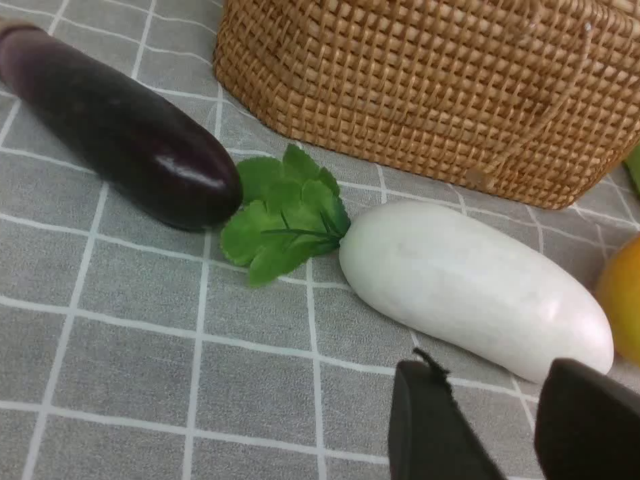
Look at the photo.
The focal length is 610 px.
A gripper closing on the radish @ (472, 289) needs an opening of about 0.051 m.
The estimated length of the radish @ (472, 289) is 0.120 m.
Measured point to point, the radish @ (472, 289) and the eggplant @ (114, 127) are 0.158 m apart.
